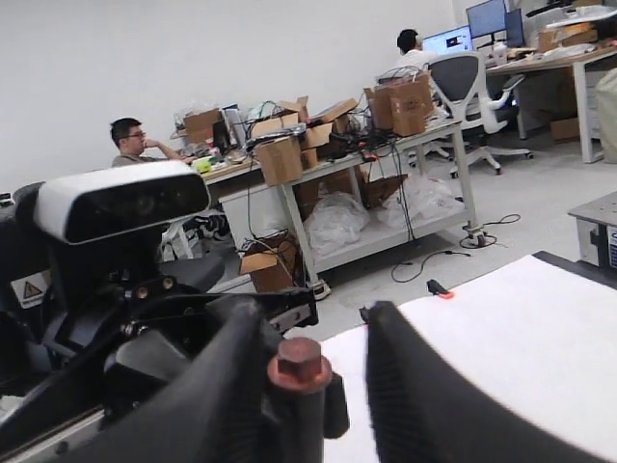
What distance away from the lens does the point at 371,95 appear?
2.533 metres

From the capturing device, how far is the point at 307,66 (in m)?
4.084

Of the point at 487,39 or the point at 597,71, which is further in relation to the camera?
the point at 487,39

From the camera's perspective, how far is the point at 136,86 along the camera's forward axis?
12.246ft

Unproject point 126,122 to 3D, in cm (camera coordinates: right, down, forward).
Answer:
(-134.7, -63.8, 341.3)

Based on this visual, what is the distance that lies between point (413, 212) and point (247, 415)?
2672 millimetres

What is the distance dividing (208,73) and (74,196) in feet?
12.895

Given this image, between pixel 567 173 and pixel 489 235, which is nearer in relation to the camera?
pixel 489 235

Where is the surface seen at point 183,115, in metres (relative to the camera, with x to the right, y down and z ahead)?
(-1.063, -0.779, 3.863)

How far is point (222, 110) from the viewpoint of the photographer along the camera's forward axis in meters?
3.746

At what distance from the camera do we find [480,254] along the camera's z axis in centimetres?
251.8

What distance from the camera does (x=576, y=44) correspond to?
3204 mm

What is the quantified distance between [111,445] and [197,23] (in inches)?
160.87

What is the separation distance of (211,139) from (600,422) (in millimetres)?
3541

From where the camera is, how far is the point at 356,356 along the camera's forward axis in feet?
0.347

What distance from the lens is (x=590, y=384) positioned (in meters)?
0.502

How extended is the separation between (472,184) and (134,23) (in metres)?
2.861

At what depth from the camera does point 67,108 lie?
3.632 metres

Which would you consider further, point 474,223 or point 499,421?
point 474,223

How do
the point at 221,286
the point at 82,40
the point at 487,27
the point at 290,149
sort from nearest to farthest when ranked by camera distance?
the point at 290,149, the point at 221,286, the point at 82,40, the point at 487,27

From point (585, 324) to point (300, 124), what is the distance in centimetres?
193.5

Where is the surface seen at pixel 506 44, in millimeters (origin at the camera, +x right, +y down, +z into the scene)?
(1750, -1498, 4290)

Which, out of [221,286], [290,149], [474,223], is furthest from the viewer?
[221,286]
